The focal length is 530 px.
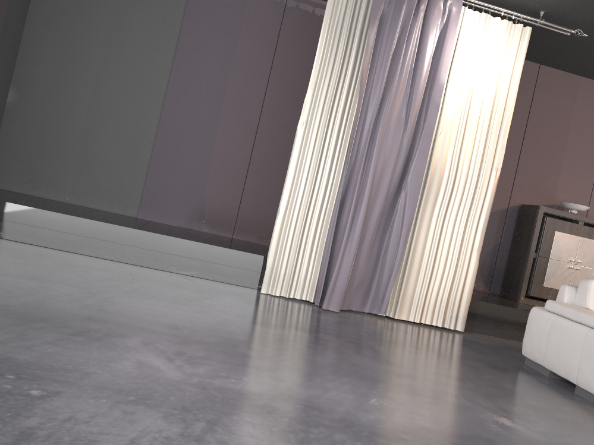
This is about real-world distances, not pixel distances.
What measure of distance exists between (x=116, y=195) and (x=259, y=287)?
1.89 m

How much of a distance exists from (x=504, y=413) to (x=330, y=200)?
2283 mm

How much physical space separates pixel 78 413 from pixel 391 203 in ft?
10.9

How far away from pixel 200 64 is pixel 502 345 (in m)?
3.97

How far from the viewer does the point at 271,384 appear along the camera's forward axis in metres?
2.38

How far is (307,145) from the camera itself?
176 inches

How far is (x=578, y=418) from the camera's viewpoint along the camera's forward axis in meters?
2.97

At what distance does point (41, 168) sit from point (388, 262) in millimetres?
3539

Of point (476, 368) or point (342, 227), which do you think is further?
point (342, 227)

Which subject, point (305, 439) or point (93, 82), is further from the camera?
point (93, 82)

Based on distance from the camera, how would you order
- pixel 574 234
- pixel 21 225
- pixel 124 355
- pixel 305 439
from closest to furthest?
pixel 305 439 < pixel 124 355 < pixel 21 225 < pixel 574 234

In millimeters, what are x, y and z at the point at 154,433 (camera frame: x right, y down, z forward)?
(-453, 670, 1708)

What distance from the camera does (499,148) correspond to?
475 cm

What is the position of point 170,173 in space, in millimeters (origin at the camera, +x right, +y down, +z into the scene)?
(-1306, -506, 5440)

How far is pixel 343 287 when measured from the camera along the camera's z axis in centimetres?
440

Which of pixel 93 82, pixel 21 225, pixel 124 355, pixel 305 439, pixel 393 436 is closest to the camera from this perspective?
pixel 305 439

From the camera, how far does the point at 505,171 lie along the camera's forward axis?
6.01m

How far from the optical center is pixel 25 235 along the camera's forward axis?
4322mm

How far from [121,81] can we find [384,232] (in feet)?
10.1

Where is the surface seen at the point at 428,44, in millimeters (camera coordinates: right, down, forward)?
(1117, -1515, 4408)

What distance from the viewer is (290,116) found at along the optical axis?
18.3ft

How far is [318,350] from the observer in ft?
10.2

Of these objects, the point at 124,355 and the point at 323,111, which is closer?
the point at 124,355
